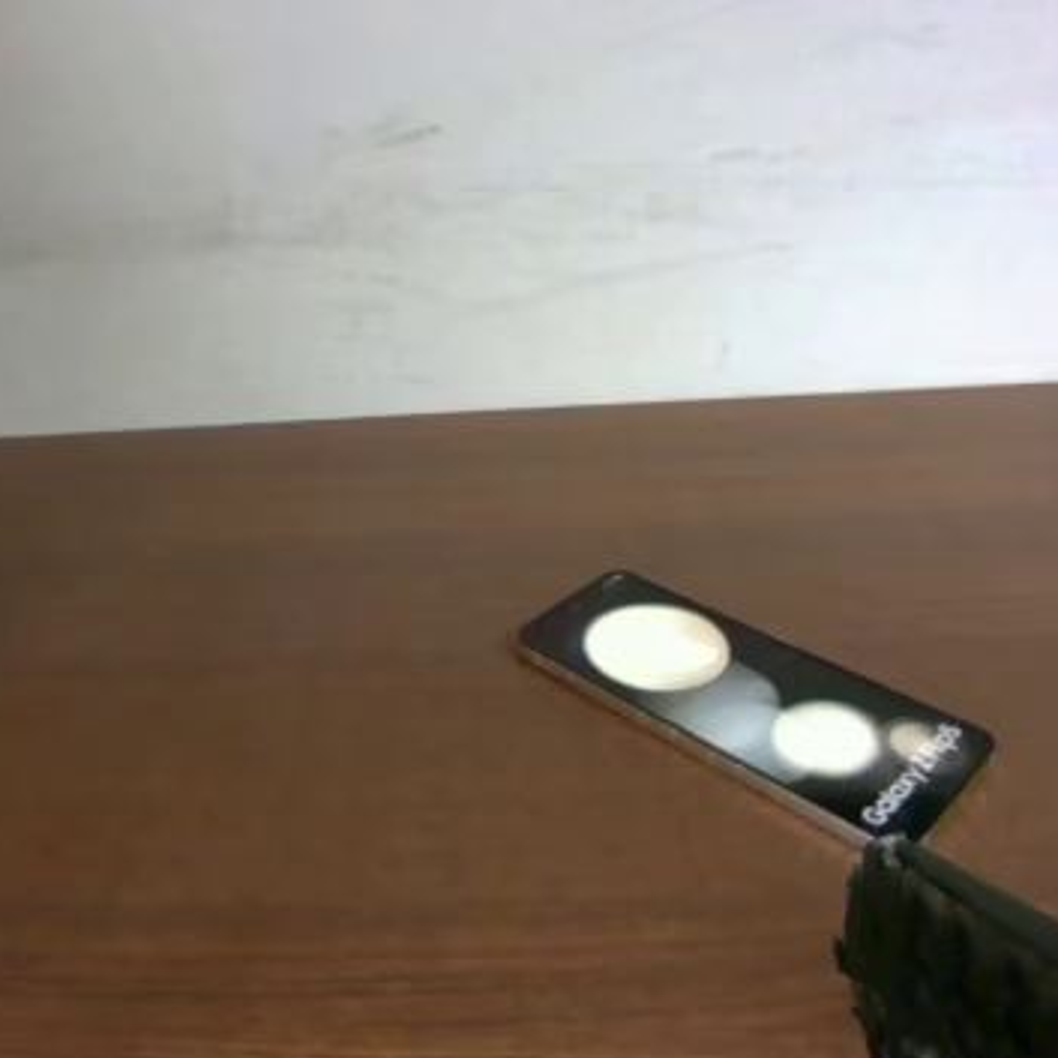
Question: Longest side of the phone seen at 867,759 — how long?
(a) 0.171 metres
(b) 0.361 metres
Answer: (a) 0.171 metres

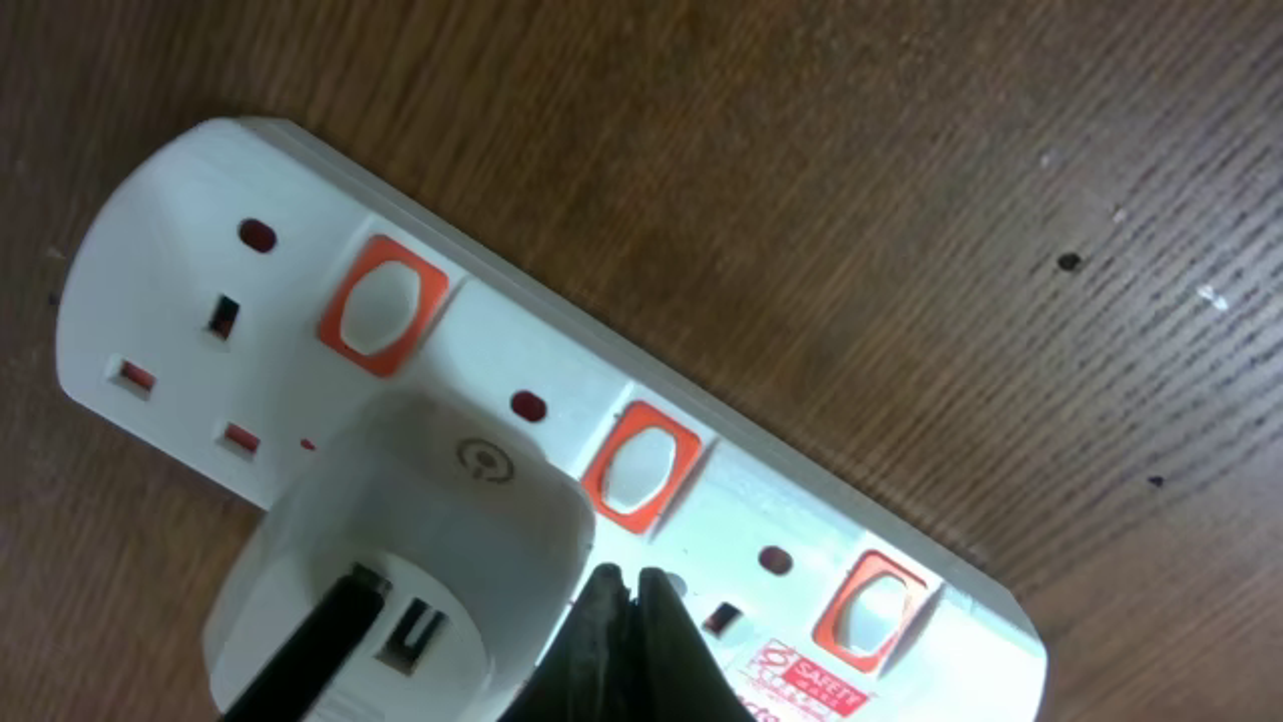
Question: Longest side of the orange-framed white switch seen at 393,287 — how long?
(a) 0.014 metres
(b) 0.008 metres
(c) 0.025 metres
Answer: (c) 0.025 metres

